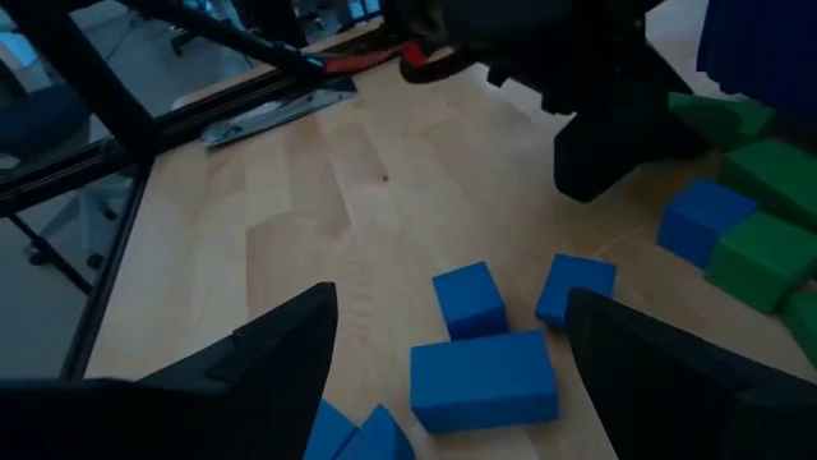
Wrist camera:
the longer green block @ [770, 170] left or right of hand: Right.
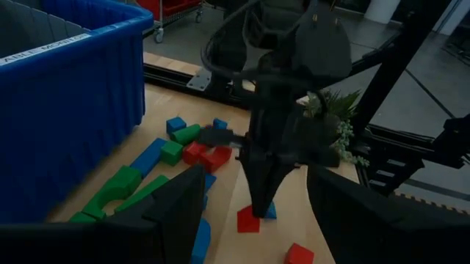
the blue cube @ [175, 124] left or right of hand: Left.
